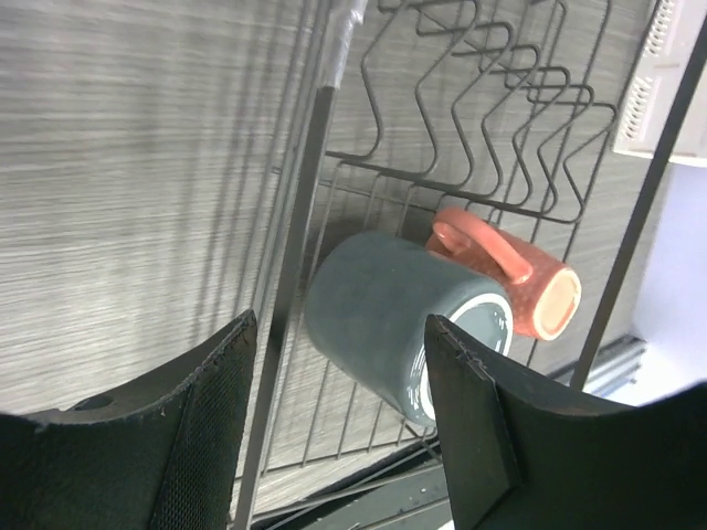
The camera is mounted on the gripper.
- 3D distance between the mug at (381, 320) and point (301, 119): 12 cm
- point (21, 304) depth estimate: 20 cm
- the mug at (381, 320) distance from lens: 21 cm
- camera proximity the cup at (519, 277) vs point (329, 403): the cup at (519, 277)
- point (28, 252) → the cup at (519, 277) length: 25 cm
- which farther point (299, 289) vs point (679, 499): point (299, 289)
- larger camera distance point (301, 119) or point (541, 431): point (301, 119)
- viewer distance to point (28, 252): 19 cm
